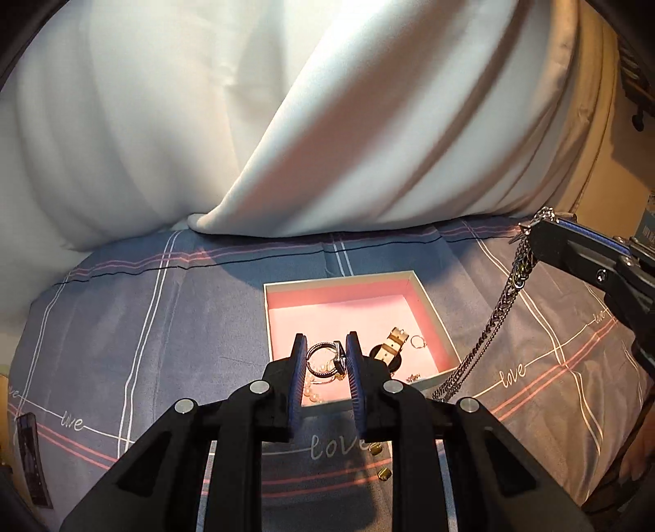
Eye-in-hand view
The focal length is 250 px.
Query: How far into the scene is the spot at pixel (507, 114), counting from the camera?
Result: 237 mm
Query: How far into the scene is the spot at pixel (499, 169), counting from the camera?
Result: 330 mm
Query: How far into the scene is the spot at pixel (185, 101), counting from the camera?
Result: 219 mm
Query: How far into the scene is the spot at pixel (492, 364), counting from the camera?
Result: 270 mm
